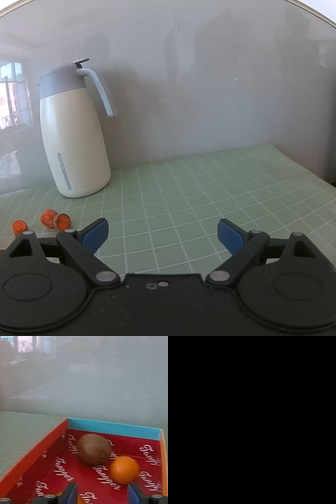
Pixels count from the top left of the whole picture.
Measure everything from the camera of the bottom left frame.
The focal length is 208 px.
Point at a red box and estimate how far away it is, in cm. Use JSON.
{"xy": [36, 468], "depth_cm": 26.6}
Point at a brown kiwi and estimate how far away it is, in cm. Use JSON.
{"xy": [94, 449], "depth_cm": 30.7}
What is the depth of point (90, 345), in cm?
48.0
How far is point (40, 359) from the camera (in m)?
0.519
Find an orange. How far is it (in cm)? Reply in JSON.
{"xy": [124, 470], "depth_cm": 27.3}
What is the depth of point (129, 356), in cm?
47.0
